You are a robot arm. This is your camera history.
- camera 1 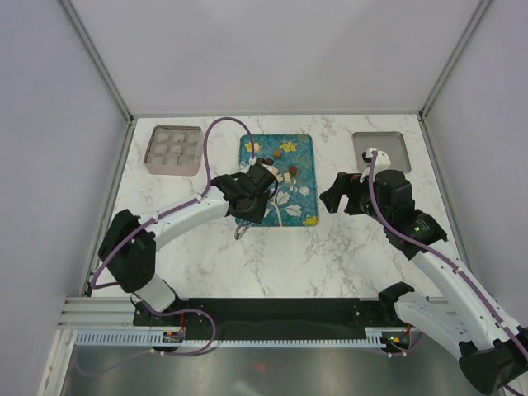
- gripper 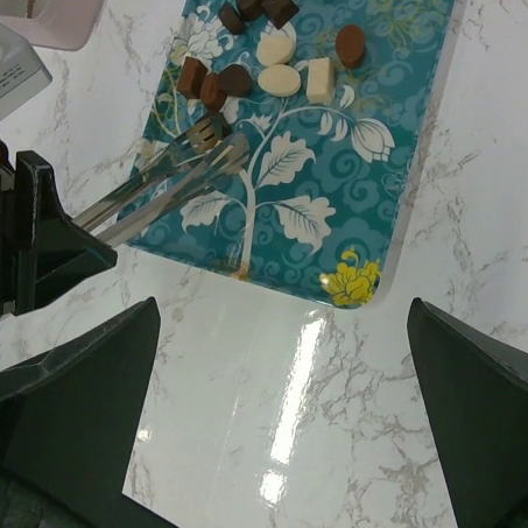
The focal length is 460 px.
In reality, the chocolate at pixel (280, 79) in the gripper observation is 39 mm wide.
